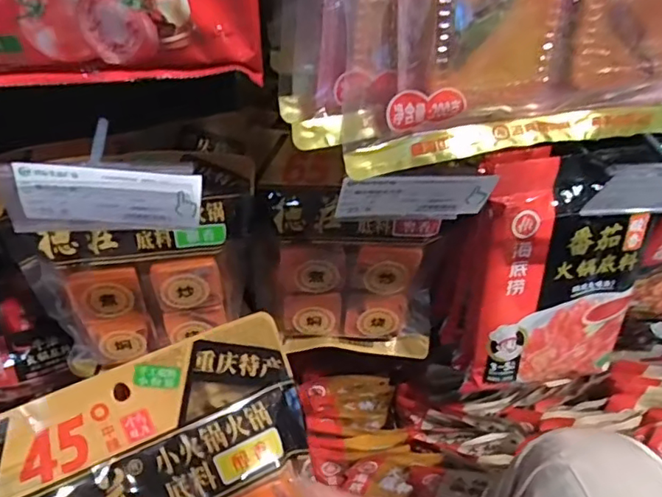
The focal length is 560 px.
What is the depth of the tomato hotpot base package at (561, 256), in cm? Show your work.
Opposite edges: (558, 156), (558, 379)
True size: about 19.3 cm
Size in the image = 379 - 156 = 223 px
Distance = focal length * true size / size in the image = 560 * 19.3 / 223 = 48.5 cm
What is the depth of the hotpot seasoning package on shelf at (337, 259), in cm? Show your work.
Opposite edges: (289, 139), (289, 353)
True size: about 19.2 cm
Size in the image = 353 - 139 = 214 px
Distance = focal length * true size / size in the image = 560 * 19.2 / 214 = 50.2 cm
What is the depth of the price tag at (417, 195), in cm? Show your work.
Opposite edges: (339, 197), (489, 197)
True size: about 9.2 cm
Size in the image = 489 - 339 = 150 px
Distance = focal length * true size / size in the image = 560 * 9.2 / 150 = 34.3 cm
